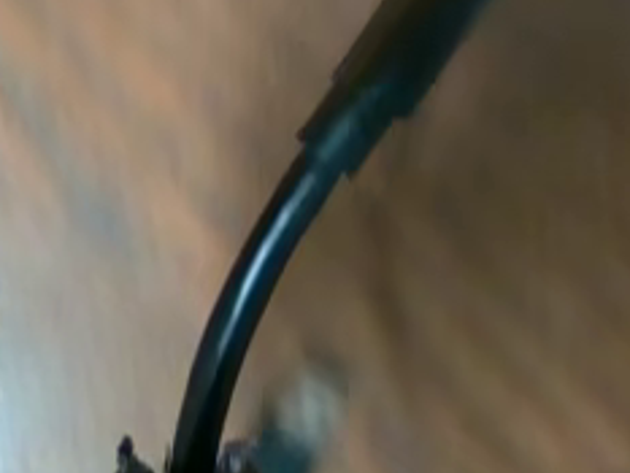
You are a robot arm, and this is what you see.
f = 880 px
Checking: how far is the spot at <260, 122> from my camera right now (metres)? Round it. 0.19 metres
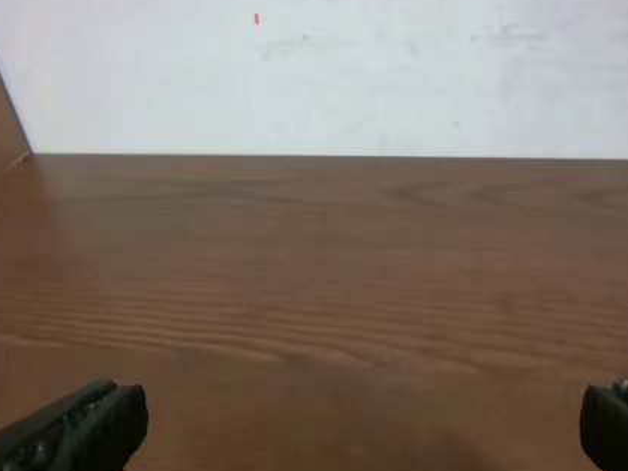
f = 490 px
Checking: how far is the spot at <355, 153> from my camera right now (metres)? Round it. 0.63 metres
